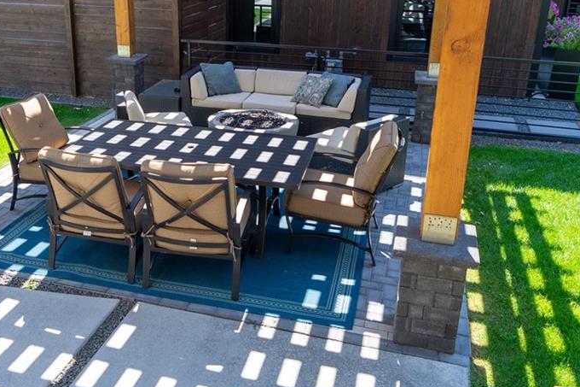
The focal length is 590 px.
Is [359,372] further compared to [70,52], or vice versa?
[70,52]

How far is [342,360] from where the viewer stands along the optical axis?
4128 millimetres

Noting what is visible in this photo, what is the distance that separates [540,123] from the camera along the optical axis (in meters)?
8.76

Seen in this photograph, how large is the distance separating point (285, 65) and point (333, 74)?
2.45 m

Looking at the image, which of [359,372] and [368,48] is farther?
[368,48]

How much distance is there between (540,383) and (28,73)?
832 cm

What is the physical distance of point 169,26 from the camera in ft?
28.0

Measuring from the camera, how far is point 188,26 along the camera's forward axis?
879 centimetres

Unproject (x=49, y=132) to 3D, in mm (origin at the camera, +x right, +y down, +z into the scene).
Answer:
(-2511, -629, 5846)

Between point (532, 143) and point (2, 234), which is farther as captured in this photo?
point (532, 143)

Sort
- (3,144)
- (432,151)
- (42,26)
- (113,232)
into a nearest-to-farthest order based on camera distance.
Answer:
(432,151)
(113,232)
(3,144)
(42,26)

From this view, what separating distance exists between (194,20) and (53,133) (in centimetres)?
383

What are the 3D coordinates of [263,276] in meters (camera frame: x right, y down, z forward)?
(-0.24, 0.65, 4.92)

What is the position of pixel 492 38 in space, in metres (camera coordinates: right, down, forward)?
(3.19, -2.51, 9.74)

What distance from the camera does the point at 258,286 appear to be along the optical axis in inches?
188

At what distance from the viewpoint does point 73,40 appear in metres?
8.67

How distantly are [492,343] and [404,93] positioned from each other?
20.2ft

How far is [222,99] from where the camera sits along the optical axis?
7692 millimetres

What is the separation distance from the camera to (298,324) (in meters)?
4.40

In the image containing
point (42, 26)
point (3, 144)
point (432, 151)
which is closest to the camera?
point (432, 151)

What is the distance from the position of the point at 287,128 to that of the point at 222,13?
4.28 m

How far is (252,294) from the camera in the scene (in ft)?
15.4

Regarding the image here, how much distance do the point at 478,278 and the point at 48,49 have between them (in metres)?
7.16
